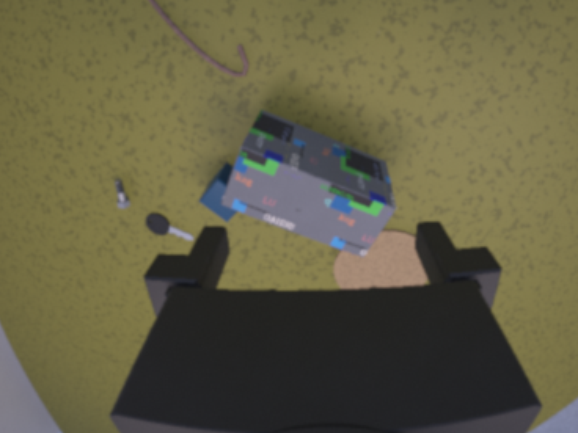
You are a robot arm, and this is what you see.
A straight line from the block at (217, 192) to the bolt at (121, 195) would be 11.7 cm long.
Of the key at (164, 226) and the block at (217, 192), the lower depth value goes to the block.
The camera sees the point at (47, 427) at a depth of 99.6 cm.
The coaster at (382, 264) is at a depth of 37.4 cm.
Going straight from the point at (74, 356) to the key at (164, 226) covers 45.2 cm.
A string stretched from the coaster at (382, 264) to the box at (310, 185) would measure 16.2 cm.
The picture puts the box at (310, 185) at a depth of 25.1 cm.
From the viewpoint of this photo, the point at (22, 184) is 38.2 cm away.
